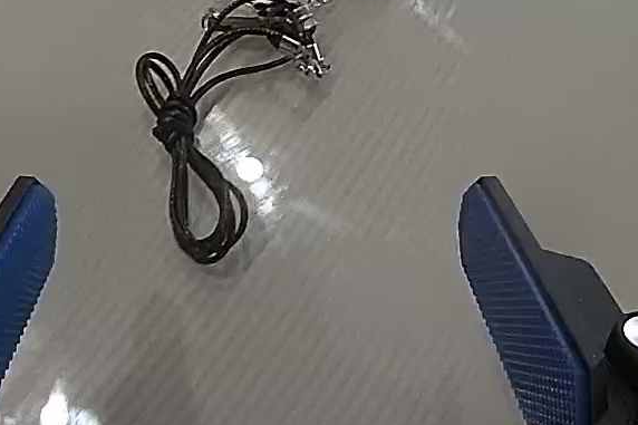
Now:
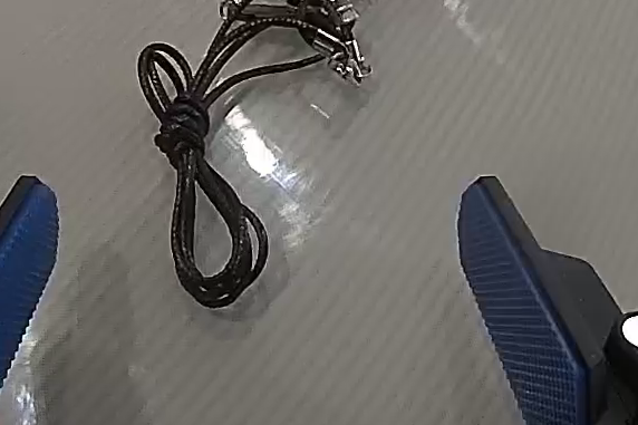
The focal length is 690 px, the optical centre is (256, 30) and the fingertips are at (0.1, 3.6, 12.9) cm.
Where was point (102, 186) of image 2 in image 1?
[98, 188]
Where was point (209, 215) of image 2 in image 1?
[199, 191]
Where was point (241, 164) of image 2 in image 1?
[223, 151]
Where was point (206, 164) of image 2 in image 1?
[196, 150]
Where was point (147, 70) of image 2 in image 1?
[144, 75]
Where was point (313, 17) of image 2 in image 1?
[279, 25]
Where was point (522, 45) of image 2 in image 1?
[472, 41]
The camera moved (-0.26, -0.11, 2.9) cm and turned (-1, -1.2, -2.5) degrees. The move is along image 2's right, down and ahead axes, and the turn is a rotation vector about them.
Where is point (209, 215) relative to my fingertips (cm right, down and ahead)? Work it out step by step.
Same point in image 1: (199, 191)
Lens distortion: small
Corrected for the turn = (199, 191) rotated by (1, 1.2, 2.5) degrees = (207, 176)
Parallax in y = 176 - 215 = -39 px
Pixels from centre = 176 - 30 = 146 px
Depth = (focal length * move down - pixels from centre * move ahead) / parallax = (690 * (-0.11) - 146 * 2.9) / (-39) = (-75.9 - 423.4) / (-39) = -499.3 / (-39) = 12.8 cm
Right of the camera = (x - centre x) * depth / focal length = (209 - 256) * 12.8 / 690 = -0.9 cm
Down from the camera = (y - centre y) * depth / focal length = (215 - 30) * 12.8 / 690 = 3.4 cm
Offset = (right, down, depth) - fingertips = (-0.9, 3.4, 12.8) - (0.1, 3.6, 12.9) = (-1.0, -0.2, -0.1) cm
Between the fingers? yes
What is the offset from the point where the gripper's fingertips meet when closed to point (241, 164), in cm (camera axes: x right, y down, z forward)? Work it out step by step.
Same point in image 1: (223, 151)
Lens distortion: small
Corrected for the turn = (223, 151) rotated by (1, 1.2, 2.5) degrees = (233, 137)
Parallax in y = 137 - 164 = -27 px
Pixels from centre = 137 - 30 = 107 px
Depth = (focal length * move down - pixels from centre * move ahead) / parallax = (690 * (-0.11) - 107 * 2.9) / (-27) = (-75.9 - 310.3) / (-27) = -386.2 / (-27) = 14.3 cm
Right of the camera = (x - centre x) * depth / focal length = (241 - 256) * 14.3 / 690 = -0.3 cm
Down from the camera = (y - centre y) * depth / focal length = (164 - 30) * 14.3 / 690 = 2.8 cm
Offset = (right, down, depth) - fingertips = (-0.3, 2.8, 14.3) - (0.1, 3.6, 12.9) = (-0.4, -0.8, 1.4) cm
Between the fingers? no
